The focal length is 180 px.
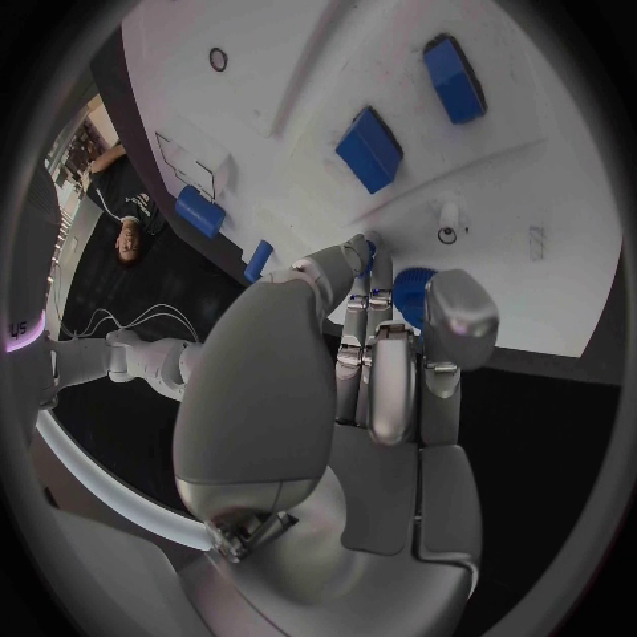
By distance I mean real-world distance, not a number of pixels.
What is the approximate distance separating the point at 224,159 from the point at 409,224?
5.43 inches

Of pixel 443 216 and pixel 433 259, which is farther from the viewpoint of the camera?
pixel 433 259

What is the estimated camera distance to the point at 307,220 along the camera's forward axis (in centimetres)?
14.2

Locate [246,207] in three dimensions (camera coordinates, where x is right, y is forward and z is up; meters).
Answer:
(-0.079, 0.168, 0.095)

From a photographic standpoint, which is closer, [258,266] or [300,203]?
[300,203]

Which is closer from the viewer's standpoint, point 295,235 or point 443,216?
point 443,216

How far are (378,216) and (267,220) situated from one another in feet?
0.35

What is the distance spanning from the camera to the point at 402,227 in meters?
0.10

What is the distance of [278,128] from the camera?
0.08 m

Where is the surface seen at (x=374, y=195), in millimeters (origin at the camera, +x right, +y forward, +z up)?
(27, 82, 51)

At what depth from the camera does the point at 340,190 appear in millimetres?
89

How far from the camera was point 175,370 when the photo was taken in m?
0.32

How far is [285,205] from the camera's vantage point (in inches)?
5.43

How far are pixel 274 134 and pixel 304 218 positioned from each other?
6.2cm

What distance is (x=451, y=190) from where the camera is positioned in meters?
0.06

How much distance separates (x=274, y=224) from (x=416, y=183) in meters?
0.13

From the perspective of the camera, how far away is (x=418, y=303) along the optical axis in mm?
118

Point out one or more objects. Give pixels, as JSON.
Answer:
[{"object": "board", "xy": [558, 199]}]
